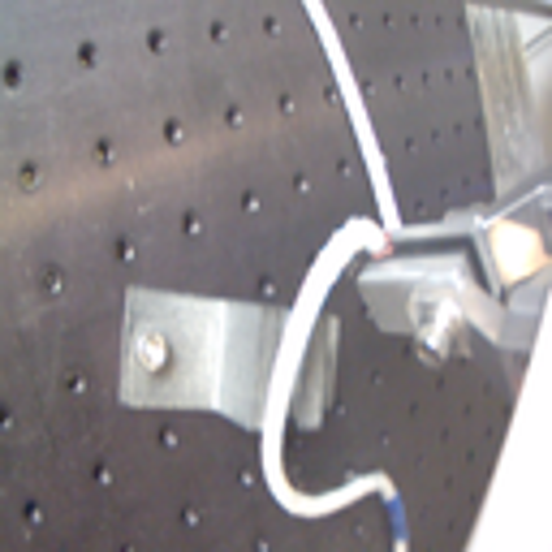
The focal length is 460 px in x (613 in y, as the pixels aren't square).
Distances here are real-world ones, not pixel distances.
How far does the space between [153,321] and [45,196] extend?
4.5 cm

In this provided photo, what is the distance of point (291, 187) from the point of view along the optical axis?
0.173 meters

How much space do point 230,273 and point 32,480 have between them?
8.4 centimetres

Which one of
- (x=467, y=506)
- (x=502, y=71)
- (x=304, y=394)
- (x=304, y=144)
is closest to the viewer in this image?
(x=304, y=394)

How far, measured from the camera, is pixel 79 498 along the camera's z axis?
127mm

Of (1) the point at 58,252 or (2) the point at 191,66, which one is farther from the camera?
(2) the point at 191,66

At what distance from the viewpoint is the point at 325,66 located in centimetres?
18.3

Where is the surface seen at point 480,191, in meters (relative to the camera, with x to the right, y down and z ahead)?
(0.123, -0.040, 0.258)

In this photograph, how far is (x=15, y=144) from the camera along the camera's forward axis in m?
0.115

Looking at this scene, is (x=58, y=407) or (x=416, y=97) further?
(x=416, y=97)

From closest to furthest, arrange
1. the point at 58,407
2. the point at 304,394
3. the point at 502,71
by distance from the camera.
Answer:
the point at 58,407 → the point at 304,394 → the point at 502,71

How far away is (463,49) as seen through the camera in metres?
0.249

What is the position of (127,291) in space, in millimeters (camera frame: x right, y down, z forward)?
(-48, 3, 136)

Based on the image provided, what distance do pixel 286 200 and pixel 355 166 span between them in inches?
1.57

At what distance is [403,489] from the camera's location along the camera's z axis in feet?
0.706

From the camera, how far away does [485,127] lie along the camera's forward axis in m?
0.262

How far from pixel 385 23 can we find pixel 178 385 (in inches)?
6.45

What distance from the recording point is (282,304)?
0.171m

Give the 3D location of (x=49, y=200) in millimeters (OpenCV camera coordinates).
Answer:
(-68, -18, 122)

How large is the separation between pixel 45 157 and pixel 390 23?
0.551 feet

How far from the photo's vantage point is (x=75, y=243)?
0.127 metres

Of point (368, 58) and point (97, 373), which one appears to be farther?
point (368, 58)

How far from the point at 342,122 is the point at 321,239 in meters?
0.040
